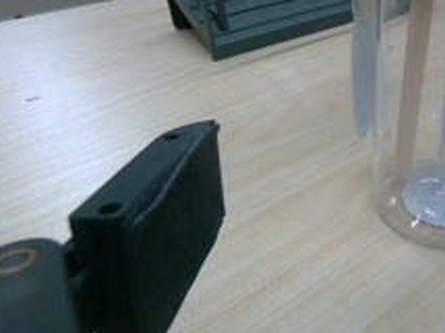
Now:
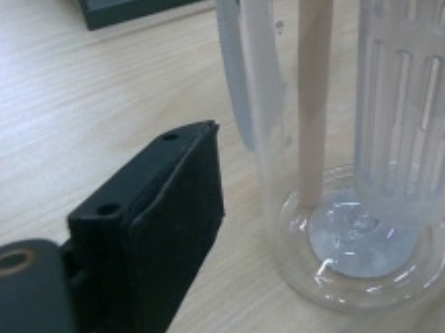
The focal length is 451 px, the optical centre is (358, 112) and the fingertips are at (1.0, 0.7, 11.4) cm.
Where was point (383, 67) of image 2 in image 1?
out of view
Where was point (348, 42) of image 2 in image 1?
[436, 64]
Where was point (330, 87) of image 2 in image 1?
[422, 94]
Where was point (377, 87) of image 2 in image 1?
out of view
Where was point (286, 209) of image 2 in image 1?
[386, 183]
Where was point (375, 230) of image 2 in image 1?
out of view
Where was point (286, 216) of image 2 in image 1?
[386, 187]
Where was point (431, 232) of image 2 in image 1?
out of view
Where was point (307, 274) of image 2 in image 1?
[405, 223]
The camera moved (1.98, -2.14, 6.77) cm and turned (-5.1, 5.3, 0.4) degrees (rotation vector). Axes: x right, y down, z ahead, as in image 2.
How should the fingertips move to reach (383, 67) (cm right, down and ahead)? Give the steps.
Match in image 1: out of view, so can't triangulate
Depth by eye ≈ 10.2 cm
Right of the camera = (x - centre x) × depth / focal length = (383 - 358) × 10.2 / 451 = 0.6 cm
Down from the camera = (y - centre y) × depth / focal length = (67 - 112) × 10.2 / 451 = -1.0 cm
Offset = (right, down, depth) - fingertips = (0.6, -1.0, 10.2) - (1.0, 0.7, 11.4) = (-0.4, -1.7, -1.2) cm
Between the fingers? no
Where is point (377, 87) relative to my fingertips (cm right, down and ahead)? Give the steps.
Match in image 1: out of view, so can't triangulate
Depth by eye ≈ 10.6 cm
Right of the camera = (x - centre x) × depth / focal length = (377 - 358) × 10.6 / 451 = 0.4 cm
Down from the camera = (y - centre y) × depth / focal length = (87 - 112) × 10.6 / 451 = -0.6 cm
Offset = (right, down, depth) - fingertips = (0.4, -0.6, 10.6) - (1.0, 0.7, 11.4) = (-0.6, -1.3, -0.8) cm
Between the fingers? maybe
